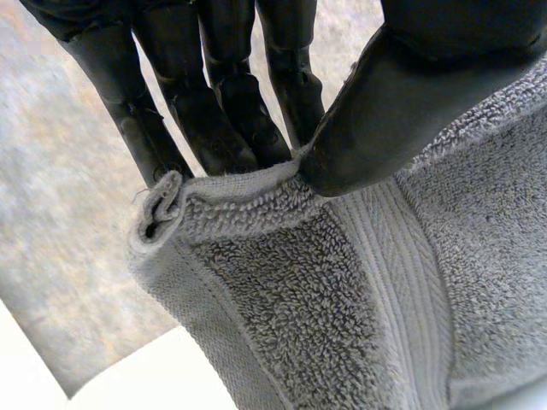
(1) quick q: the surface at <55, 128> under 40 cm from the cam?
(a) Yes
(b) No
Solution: b
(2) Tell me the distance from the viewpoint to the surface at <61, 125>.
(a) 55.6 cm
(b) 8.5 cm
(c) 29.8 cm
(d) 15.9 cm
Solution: a
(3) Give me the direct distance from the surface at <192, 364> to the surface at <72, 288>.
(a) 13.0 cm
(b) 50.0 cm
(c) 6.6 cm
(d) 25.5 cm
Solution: d
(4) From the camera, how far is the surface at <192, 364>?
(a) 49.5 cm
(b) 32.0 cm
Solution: a
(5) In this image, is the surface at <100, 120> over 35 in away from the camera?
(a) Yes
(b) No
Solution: b
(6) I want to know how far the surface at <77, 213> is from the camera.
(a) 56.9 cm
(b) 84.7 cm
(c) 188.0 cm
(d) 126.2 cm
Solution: a
